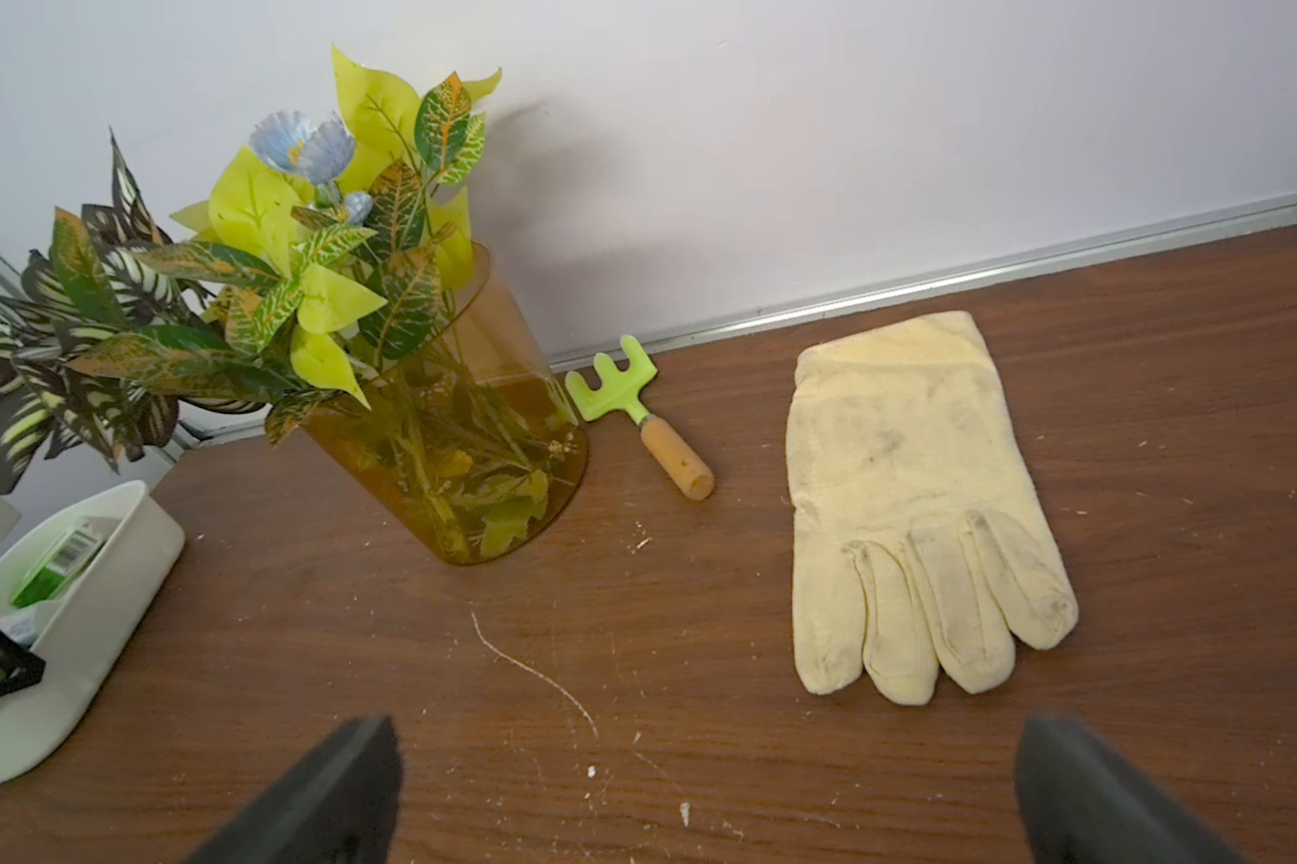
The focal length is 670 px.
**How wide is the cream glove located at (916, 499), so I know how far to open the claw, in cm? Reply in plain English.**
The real-world width of the cream glove located at (916, 499) is close to 13.3 centimeters.

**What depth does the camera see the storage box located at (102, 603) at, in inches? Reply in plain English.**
The range from the camera to the storage box located at (102, 603) is 22.3 inches.

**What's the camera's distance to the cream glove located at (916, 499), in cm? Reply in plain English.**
The cream glove located at (916, 499) is at a depth of 38.1 centimeters.

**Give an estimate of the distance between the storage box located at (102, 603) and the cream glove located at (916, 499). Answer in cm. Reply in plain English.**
A straight line from the storage box located at (102, 603) to the cream glove located at (916, 499) would be 66.1 centimeters long.

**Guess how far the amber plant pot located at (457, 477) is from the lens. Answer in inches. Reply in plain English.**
The range from the camera to the amber plant pot located at (457, 477) is 17.7 inches.

